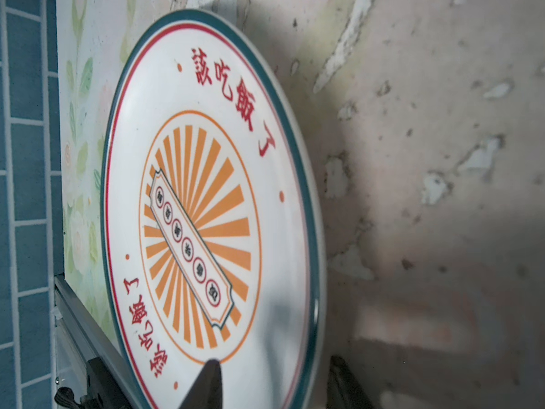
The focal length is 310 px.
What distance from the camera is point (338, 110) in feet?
0.301

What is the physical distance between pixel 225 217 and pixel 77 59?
289 millimetres

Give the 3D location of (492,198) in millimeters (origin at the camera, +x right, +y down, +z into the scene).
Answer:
(47, -1, 66)

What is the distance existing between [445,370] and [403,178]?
44 millimetres

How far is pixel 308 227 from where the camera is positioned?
7.9cm

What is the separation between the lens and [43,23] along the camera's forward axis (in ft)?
1.317

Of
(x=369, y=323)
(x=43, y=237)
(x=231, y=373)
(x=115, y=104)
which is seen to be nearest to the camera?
(x=369, y=323)

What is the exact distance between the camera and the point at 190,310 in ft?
0.491

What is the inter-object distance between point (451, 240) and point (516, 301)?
1.6 centimetres

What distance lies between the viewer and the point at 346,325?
9.4cm

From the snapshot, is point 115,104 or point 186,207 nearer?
point 186,207

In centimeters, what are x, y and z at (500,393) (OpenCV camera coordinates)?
(4.9, 3.8, 6.7)

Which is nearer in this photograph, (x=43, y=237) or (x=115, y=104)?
(x=115, y=104)

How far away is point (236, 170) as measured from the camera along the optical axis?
119mm

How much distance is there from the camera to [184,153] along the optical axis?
0.485 ft

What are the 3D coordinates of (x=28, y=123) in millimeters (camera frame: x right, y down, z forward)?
(-324, -101, 403)

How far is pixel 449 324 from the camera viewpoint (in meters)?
0.073

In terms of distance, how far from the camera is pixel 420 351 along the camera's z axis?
79 mm

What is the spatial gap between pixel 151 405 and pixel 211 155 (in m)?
0.125

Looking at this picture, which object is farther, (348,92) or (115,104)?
(115,104)

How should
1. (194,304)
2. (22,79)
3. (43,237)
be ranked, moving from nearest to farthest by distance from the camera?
1. (194,304)
2. (22,79)
3. (43,237)

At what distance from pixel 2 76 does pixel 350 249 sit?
48.9cm

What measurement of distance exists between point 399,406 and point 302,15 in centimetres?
11.2
